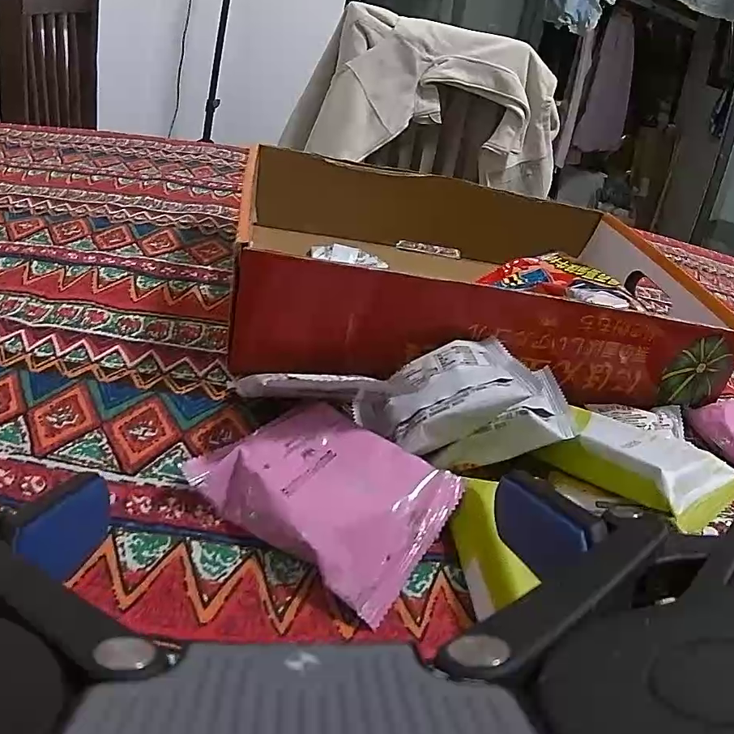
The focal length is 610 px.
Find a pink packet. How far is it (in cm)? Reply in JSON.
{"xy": [315, 484], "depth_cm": 22.0}
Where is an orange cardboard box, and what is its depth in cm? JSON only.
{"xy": [301, 313], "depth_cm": 29.2}
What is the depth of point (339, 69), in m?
1.198
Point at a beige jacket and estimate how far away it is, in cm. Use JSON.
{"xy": [382, 64], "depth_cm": 118.2}
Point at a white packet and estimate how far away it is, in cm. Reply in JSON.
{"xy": [540, 419], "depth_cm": 25.5}
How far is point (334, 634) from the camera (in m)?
0.186
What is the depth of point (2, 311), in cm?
32.2
